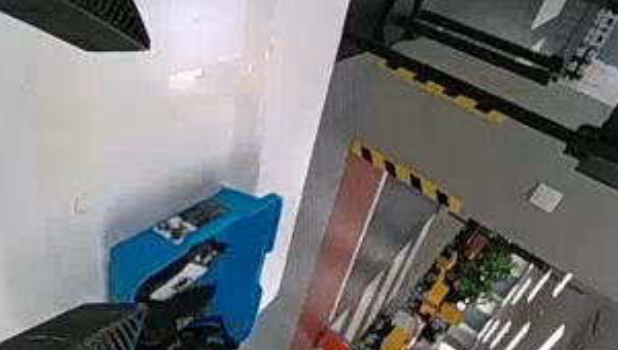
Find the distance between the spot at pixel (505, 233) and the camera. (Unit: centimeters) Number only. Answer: 248.0
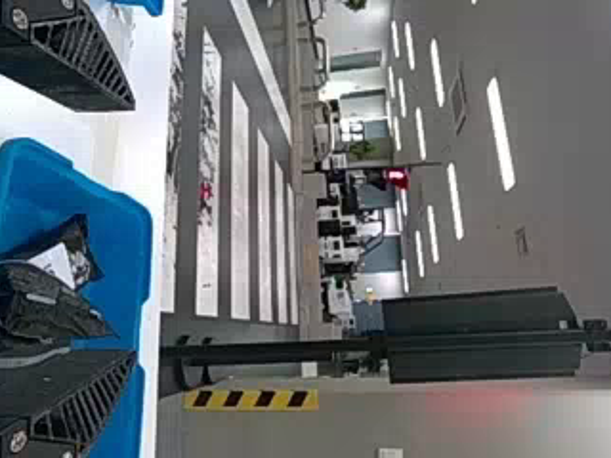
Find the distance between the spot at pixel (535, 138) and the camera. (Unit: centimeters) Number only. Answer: 378.3
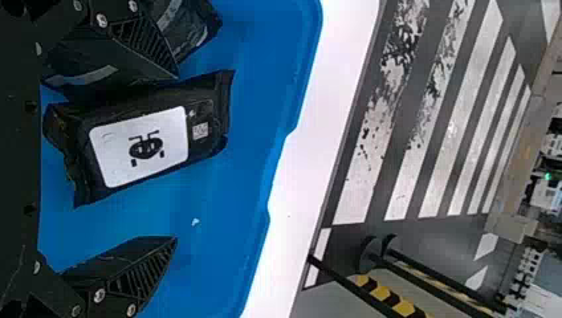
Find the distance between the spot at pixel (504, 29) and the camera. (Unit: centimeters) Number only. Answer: 313.8
